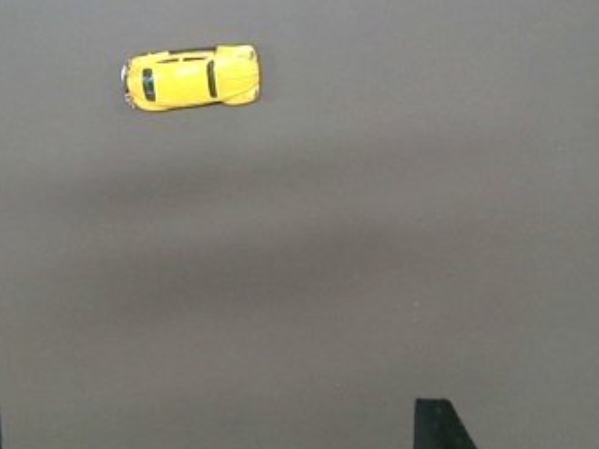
1. Tell me the width of the yellow beetle car at (205,75) in the real world. (in millimetres) A rough figure will do. Just the number.
44
2. Compute the real length of the yellow beetle car at (205,75). (in millimetres) A rough figure will do. Just the number.
108
